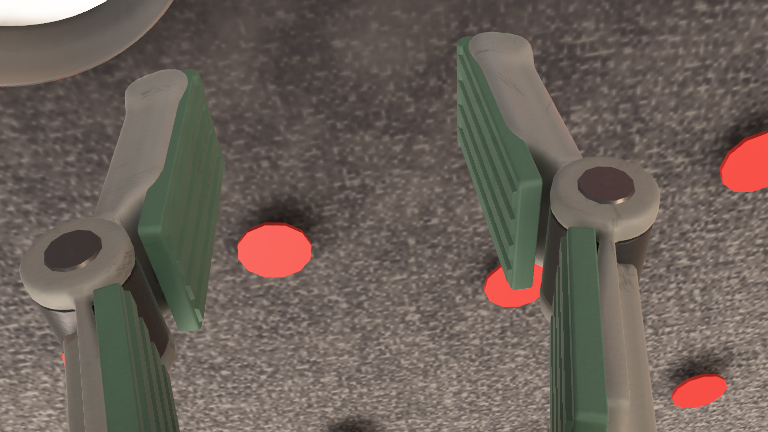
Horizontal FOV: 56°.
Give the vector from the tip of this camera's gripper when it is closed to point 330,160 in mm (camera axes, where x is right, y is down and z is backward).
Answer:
(-28, -24, -353)

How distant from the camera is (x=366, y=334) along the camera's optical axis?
2.018ft

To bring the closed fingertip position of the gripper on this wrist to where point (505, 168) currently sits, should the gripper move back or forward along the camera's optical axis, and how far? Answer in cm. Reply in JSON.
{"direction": "back", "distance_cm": 2.4}

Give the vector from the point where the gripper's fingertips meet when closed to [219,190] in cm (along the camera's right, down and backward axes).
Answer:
(-2.4, 0.8, -0.7)

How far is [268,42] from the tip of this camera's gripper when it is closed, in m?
0.310

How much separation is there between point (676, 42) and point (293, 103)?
9.56 inches

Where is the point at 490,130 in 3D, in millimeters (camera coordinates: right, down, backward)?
(17, -14, -119)

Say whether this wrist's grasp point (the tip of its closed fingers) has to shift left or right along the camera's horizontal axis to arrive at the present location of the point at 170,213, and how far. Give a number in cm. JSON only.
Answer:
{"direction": "left", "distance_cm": 2.4}

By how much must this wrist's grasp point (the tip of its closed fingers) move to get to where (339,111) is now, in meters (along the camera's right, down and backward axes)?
(-0.020, -0.053, -0.328)

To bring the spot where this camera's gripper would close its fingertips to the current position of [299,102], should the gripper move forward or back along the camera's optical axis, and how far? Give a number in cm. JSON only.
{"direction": "forward", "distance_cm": 32.1}

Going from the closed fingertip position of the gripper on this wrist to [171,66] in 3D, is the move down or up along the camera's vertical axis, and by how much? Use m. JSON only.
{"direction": "up", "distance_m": 0.075}

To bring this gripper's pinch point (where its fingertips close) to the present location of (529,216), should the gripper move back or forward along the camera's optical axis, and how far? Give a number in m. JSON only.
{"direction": "back", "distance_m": 0.025}

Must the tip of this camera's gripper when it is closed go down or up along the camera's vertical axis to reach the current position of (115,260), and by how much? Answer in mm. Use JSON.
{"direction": "down", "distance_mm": 19}

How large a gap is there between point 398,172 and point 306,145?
0.221 ft

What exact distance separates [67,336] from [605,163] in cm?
8.0

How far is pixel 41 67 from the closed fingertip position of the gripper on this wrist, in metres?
0.306

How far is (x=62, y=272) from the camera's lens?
0.320 ft

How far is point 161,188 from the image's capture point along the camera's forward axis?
11.1 cm

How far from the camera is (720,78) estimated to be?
0.479 metres

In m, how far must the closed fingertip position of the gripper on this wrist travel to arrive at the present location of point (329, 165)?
0.358
